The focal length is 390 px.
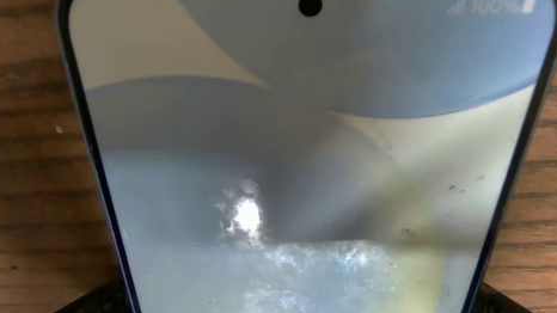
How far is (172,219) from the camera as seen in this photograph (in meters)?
0.073

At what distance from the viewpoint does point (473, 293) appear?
0.266ft

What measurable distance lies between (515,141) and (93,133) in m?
0.071

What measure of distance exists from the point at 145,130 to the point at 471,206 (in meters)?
0.059

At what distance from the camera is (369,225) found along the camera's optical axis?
0.239 ft

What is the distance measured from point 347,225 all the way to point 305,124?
0.022m

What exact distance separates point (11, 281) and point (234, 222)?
0.060 metres

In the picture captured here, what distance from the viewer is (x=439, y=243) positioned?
0.074m

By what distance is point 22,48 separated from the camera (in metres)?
0.065

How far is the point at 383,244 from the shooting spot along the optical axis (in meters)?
0.075

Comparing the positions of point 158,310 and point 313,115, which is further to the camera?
point 158,310

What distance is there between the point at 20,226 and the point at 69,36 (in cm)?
4.8

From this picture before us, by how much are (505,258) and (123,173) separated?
0.083m

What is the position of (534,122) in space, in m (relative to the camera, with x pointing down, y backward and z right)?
(-0.006, -0.064, 0.043)

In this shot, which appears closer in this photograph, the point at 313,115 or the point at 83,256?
the point at 313,115

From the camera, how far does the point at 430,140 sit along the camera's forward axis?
0.065 m

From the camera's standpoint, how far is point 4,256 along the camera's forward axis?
8.7 centimetres

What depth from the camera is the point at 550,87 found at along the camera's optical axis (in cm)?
6.7

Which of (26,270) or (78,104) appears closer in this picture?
(78,104)

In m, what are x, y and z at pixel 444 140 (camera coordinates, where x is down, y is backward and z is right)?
(-0.003, -0.065, 0.028)

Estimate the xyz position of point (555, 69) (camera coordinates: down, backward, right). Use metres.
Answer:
(-0.015, -0.066, 0.047)
